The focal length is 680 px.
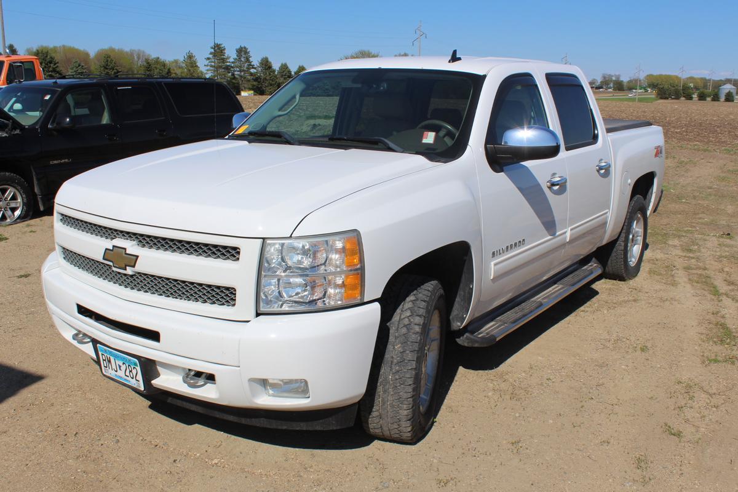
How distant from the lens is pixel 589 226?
5098 millimetres

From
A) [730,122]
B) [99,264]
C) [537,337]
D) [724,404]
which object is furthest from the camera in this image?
[730,122]

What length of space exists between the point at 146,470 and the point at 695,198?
10184 millimetres

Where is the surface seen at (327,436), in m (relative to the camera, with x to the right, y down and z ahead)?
(-0.22, 1.01, 3.56)

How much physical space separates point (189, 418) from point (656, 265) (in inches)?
207

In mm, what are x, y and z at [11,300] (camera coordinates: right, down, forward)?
(-2903, 443, 5488)

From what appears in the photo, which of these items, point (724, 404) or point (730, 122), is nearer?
point (724, 404)

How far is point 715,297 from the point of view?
19.7 feet

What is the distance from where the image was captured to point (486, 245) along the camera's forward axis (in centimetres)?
377

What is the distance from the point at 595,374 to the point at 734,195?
8.44 metres

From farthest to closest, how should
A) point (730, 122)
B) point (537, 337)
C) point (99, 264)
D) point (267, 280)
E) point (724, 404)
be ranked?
point (730, 122), point (537, 337), point (724, 404), point (99, 264), point (267, 280)

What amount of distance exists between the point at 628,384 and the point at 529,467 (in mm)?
1294

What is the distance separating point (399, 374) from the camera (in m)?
3.18

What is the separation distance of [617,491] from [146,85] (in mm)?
8469

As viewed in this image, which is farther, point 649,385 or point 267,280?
point 649,385

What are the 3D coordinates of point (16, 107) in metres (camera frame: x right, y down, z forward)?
(-4.71, -1.85, 9.02)

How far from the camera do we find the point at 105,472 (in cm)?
318

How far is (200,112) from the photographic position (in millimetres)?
10172

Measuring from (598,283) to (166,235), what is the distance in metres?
4.67

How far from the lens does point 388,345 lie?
10.5 ft

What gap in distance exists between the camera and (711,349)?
16.0ft

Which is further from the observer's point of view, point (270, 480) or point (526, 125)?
point (526, 125)

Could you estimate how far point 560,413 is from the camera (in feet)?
12.7
